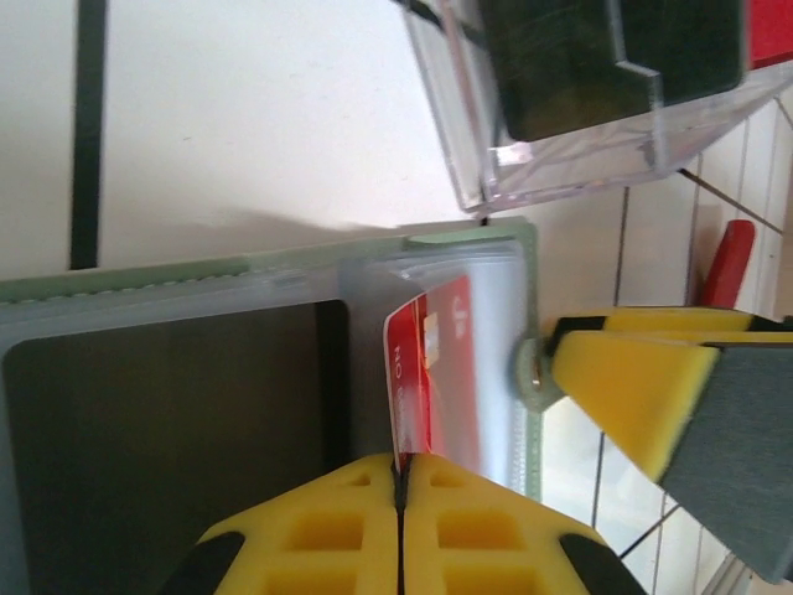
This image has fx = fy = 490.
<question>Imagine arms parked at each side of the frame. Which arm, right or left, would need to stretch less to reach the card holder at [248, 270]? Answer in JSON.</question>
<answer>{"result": "left"}</answer>
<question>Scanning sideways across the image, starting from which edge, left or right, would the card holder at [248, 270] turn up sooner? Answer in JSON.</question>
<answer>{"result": "left"}</answer>
